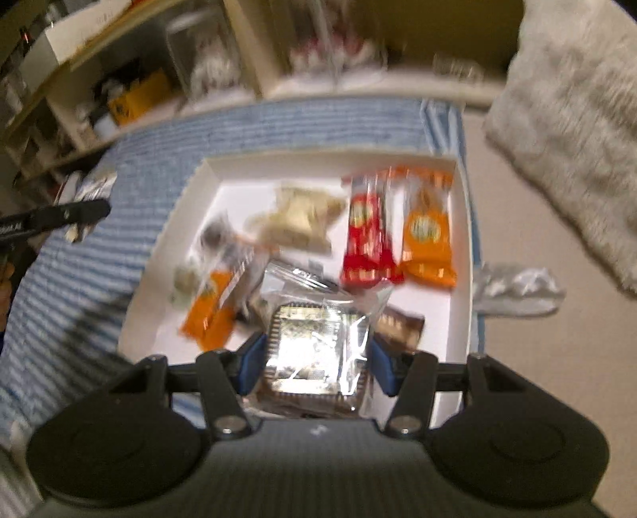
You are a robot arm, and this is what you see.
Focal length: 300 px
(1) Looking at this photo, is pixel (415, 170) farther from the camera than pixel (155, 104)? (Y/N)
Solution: N
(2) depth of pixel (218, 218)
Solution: approximately 329 mm
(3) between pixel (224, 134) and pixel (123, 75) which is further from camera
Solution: pixel (123, 75)
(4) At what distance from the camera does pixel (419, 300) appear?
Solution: approximately 263 mm
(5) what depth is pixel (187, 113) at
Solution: approximately 524 mm
